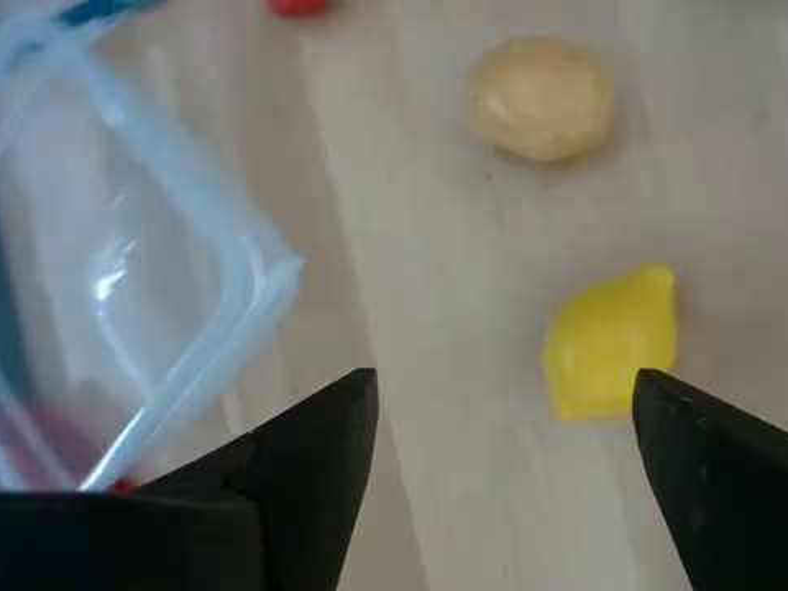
**Between the claim that the tupperware is further left than the lemon and the claim that the lemon is further left than the tupperware, which is correct, the first claim or the second claim?**
the first claim

**To help someone find the tupperware, should I tell them to look left of the lemon in the image?**
yes

**Should the photographer's focus distance for the tupperware be set farther or nearer compared with that for the lemon?**
farther

**If the tupperware and the lemon were slid sideways until both sat on one line of sight from the camera, which would be hidden behind the other, the lemon or the tupperware?**
the tupperware

